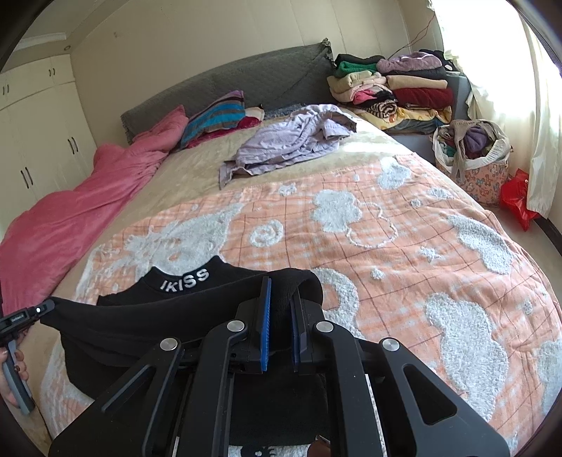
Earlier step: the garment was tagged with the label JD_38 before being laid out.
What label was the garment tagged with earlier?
The garment was tagged with the label JD_38.
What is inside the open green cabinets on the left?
The cabinets are white and closed.
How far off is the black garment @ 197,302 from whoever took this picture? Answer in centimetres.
13.8
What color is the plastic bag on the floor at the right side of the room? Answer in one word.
Red
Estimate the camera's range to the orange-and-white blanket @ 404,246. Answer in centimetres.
27.8
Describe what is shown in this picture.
A black garment with white lettering is being handled on a patterned bed in a bedroom, with other clothes on the bed and a pile of folded fabrics in the corner.
